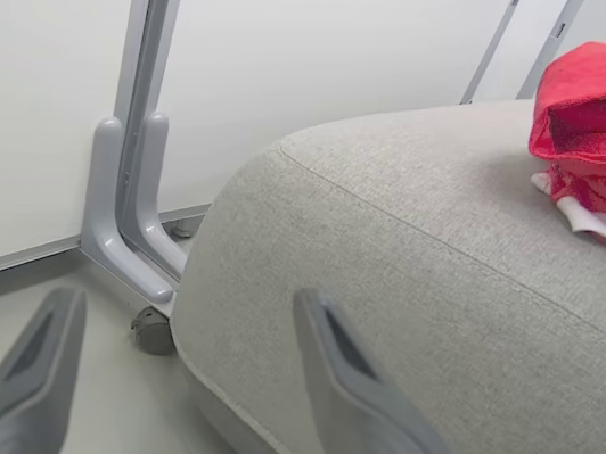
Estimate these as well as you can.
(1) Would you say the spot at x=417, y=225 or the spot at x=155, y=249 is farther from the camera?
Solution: The spot at x=155, y=249.
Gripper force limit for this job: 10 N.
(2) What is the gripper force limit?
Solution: The gripper force limit is 10 N.
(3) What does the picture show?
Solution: A gripper's two grey fingers are in front of a light grey upholstered piece with red cloth on it, beside white panels on a wheeled metal frame.
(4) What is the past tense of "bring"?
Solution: Brought
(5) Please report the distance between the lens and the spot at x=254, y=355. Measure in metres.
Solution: About 0.459m.
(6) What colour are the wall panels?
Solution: White
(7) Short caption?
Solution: Red fabric on a grey upholstered seat
